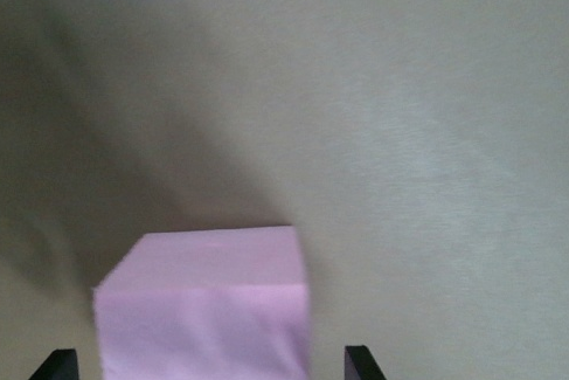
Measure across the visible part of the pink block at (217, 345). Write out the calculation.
Real size ~ 6.0 cm
Opposite edges: (99, 349), (307, 342)
Size in pixels = sqrt((307 - 99)**2 + (349 - 342)**2) = 208 px
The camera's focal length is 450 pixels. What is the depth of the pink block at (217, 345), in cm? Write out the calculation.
Depth = focal length * real size / size in pixels = 450 * 6.0 / 208 = 13.0 cm
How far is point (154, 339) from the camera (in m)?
0.129
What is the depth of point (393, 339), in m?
0.193
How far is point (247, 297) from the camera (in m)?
0.126
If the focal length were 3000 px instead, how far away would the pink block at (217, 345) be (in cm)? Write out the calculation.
Depth = focal length * real size / size in pixels = 3000 * 6.0 / 208 = 86.5 cm
